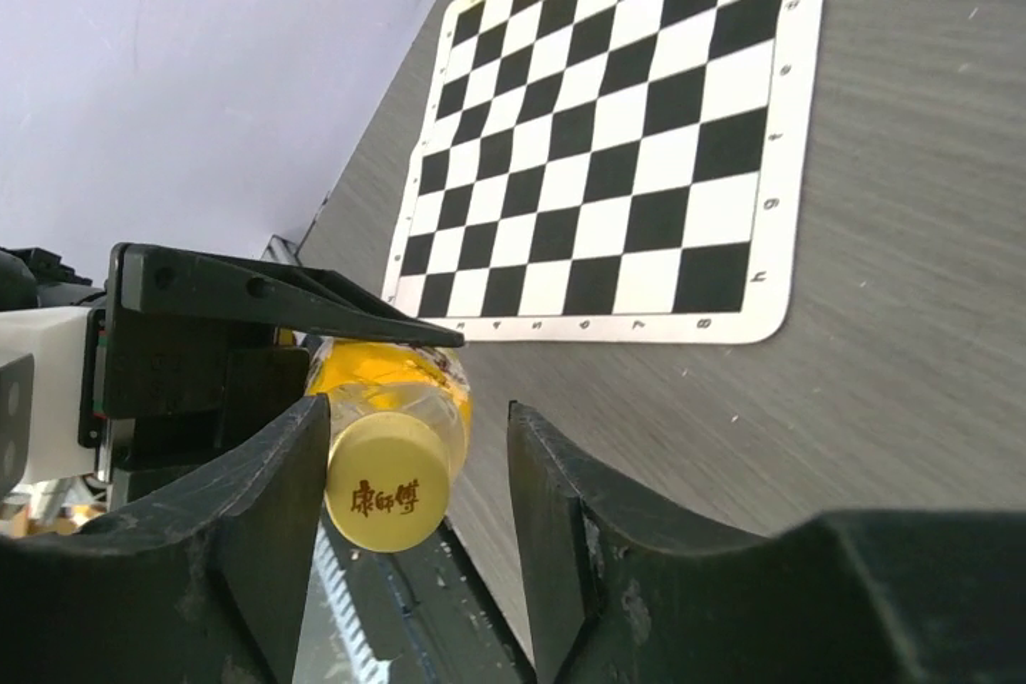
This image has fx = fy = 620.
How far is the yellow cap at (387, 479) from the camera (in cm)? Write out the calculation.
Physical size: about 3.3 cm
Edges: (387, 412), (387, 552)
Apparent size = 552 - 412 = 140 px
Depth = focal length * physical size / apparent size = 620 * 3.3 / 140 = 14.6 cm
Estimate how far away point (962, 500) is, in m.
0.219
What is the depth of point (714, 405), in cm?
29.6
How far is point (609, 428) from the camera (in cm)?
33.7
